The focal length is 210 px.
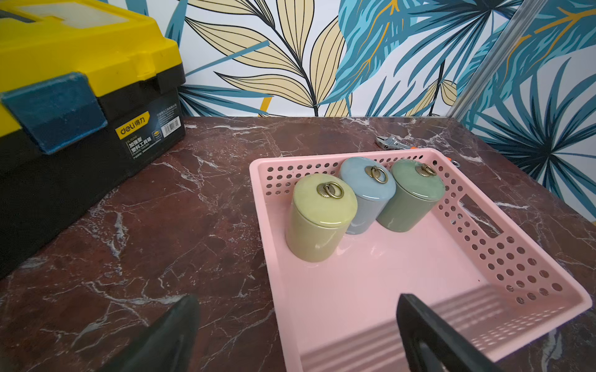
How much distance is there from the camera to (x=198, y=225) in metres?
0.297

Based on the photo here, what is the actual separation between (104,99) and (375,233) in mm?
398

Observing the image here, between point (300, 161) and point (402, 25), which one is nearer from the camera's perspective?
point (300, 161)

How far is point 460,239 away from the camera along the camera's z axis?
0.344 metres

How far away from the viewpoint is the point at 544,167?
56.3cm

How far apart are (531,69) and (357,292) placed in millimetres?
764

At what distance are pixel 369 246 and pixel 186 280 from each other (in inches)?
9.99

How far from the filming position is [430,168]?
0.316 meters

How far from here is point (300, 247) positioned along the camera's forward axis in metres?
0.268

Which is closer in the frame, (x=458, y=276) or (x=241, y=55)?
(x=458, y=276)

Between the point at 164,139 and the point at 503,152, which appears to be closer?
the point at 164,139

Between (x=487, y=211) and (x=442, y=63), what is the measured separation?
1.649 ft

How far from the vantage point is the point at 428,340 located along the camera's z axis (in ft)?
0.243

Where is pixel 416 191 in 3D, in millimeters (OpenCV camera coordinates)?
(165, 8, 289)

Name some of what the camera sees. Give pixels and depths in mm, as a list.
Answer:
- desk [193, 209]: 312 mm
- blue canister [367, 193]: 268 mm
- yellow canister [322, 219]: 227 mm
- green canister [409, 196]: 292 mm

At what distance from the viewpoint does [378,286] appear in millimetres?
281

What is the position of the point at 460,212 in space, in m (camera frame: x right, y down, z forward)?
(0.267, 0.042, 0.340)

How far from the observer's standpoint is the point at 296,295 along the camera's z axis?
0.255m
